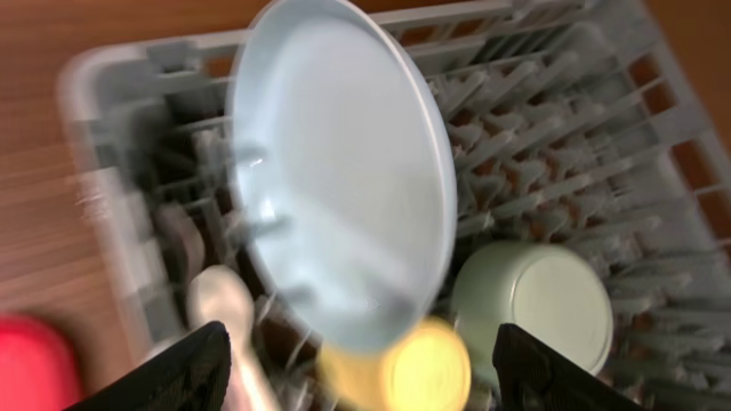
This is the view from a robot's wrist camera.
Q: What's the planar correction from the current tool axis to the cup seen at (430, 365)? A rough figure will do.
A: Go 4 cm right and 9 cm down.
Q: Sideways and up-down adjustment to point the claw at the plate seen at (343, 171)? A rough figure will do.
A: Roughly 1 cm left and 1 cm up.
Q: If I'm looking through this camera, how far away is the plate? A rough figure will do.
A: The plate sits about 20 cm away.
Q: how far is the cup in front of gripper along the direction its pointing
A rough figure will do.
A: Looks like 7 cm.
